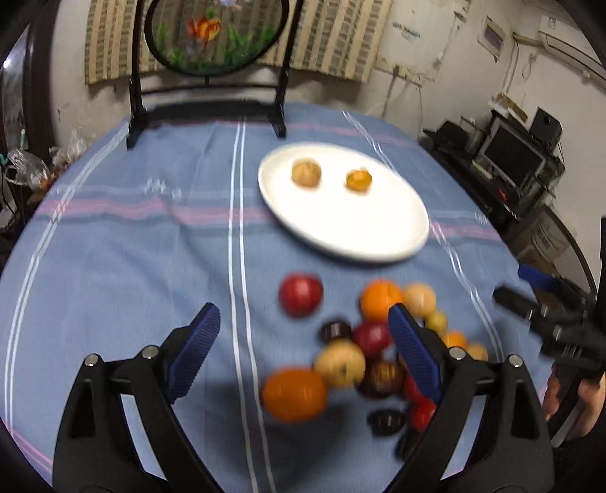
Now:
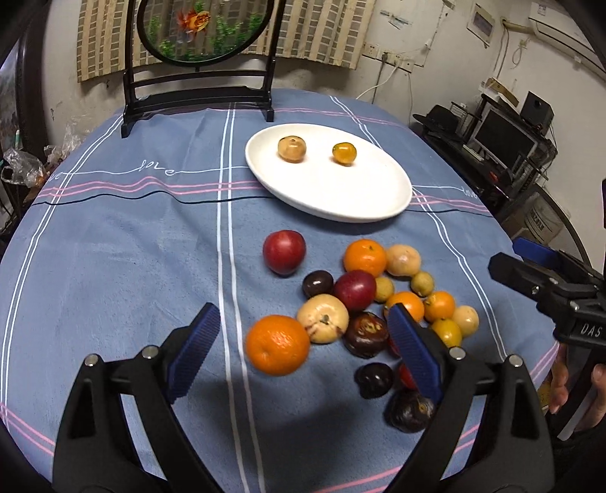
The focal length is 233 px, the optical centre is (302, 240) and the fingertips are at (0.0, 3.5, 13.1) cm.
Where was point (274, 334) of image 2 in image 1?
[293, 389]
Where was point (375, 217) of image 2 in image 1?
[392, 253]
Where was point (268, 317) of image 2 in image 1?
[285, 368]
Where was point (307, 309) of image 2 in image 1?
[324, 357]
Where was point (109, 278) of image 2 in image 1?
[113, 311]
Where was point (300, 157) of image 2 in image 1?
[315, 184]
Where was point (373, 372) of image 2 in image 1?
[386, 415]
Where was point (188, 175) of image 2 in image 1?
[197, 197]
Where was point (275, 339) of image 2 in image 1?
[293, 394]
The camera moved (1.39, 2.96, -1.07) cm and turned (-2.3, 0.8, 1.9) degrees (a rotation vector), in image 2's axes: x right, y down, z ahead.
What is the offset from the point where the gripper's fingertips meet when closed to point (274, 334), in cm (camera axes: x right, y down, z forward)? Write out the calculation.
Match in image 1: (293, 389)
Lens distortion: too large to triangulate
Depth ≈ 14.6 cm
Right of the camera ≈ -1.9 cm
Down from the camera ≈ 6.2 cm
From the fingertips = (right, down, depth) - fingertips = (-1.9, 6.2, 14.6) - (0.0, 3.5, 13.1) = (-1.9, 2.7, 1.5) cm
Would closing now pinch that exact spot? no
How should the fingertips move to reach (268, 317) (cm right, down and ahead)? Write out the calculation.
Match in image 1: (285, 368)
Lens distortion: too large to triangulate
Depth ≈ 15.9 cm
Right of the camera ≈ -2.4 cm
Down from the camera ≈ 5.5 cm
From the fingertips = (right, down, depth) - fingertips = (-2.4, 5.5, 15.9) - (0.0, 3.5, 13.1) = (-2.4, 2.0, 2.8) cm
Would closing now pinch that exact spot? no
